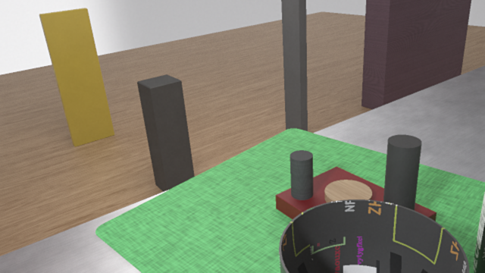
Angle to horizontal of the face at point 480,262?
About 88°.
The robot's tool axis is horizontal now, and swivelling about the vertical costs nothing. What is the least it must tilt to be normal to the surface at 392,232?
About 5°.
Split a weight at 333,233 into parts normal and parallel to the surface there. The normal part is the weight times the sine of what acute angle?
About 6°.
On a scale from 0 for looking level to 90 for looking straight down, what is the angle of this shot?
About 24°.
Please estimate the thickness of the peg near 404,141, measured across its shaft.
About 27mm.
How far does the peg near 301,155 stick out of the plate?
About 44mm.
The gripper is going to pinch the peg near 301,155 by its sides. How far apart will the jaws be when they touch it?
About 22mm.
